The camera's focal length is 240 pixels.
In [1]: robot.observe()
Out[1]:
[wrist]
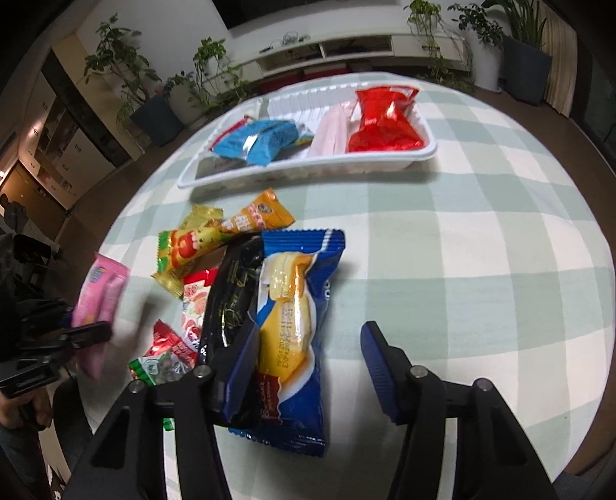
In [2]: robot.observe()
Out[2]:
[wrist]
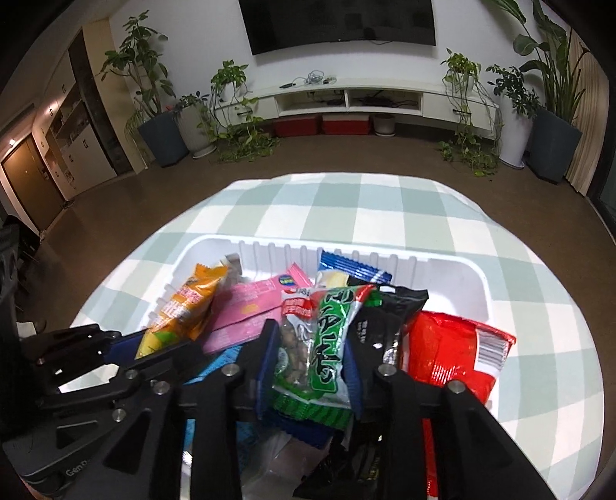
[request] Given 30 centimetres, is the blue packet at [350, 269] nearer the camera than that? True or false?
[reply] True
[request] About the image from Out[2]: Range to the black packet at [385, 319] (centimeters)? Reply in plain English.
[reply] Maybe 11.2 centimetres.
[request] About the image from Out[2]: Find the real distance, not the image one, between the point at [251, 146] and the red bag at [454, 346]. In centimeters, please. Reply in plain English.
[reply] Around 175.8 centimetres.
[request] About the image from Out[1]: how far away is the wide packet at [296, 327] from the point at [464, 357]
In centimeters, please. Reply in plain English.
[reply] Estimated: 9.7 centimetres.
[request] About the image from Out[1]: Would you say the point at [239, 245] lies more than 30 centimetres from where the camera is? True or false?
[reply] False
